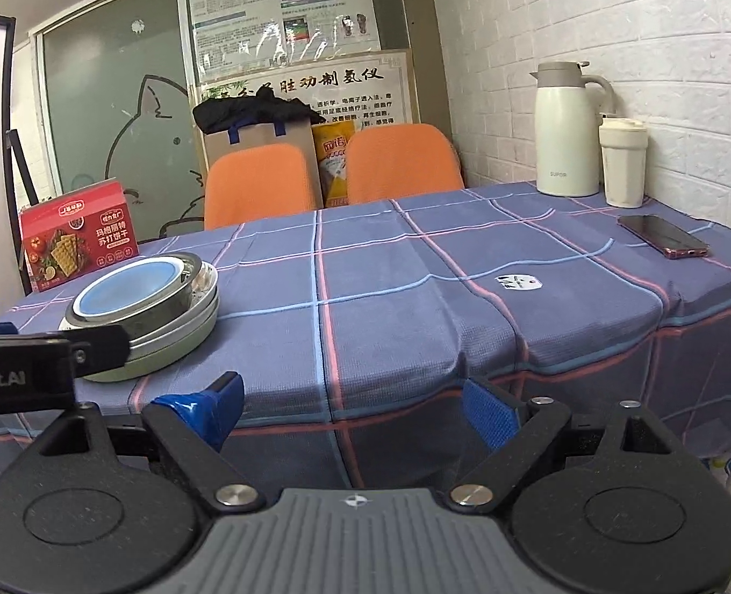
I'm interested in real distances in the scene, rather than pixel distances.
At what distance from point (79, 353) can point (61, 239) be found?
0.672m

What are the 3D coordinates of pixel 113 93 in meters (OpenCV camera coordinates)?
(-1.169, -0.931, 1.405)

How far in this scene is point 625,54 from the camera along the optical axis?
50.2 centimetres

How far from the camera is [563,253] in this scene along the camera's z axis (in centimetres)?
41.8

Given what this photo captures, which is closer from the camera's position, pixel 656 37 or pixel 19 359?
pixel 19 359

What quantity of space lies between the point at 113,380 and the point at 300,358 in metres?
0.168

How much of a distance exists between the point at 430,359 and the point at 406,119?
1541 mm

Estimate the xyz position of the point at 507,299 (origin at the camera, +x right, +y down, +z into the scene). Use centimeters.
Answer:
(12.3, 0.3, 33.4)

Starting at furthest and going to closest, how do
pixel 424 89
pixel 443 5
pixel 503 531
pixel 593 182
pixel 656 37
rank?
1. pixel 424 89
2. pixel 443 5
3. pixel 593 182
4. pixel 656 37
5. pixel 503 531

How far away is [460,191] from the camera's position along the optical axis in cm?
79.4

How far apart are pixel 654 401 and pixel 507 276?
206 mm

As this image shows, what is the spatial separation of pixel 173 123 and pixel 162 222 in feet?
1.529

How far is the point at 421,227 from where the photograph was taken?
58.3cm

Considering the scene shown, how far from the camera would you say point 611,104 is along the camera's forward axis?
1.840ft

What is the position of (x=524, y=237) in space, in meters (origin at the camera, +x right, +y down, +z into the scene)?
(0.206, -0.076, 0.487)

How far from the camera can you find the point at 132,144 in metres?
1.523

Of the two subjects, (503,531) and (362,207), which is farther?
(362,207)

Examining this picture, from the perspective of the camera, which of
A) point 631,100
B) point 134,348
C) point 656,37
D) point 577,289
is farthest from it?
point 631,100

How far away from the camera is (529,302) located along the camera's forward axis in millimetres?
327

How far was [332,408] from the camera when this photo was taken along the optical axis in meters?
0.275

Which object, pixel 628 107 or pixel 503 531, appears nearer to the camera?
pixel 503 531

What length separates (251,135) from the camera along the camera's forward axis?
137.2cm

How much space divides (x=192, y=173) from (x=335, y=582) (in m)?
1.852
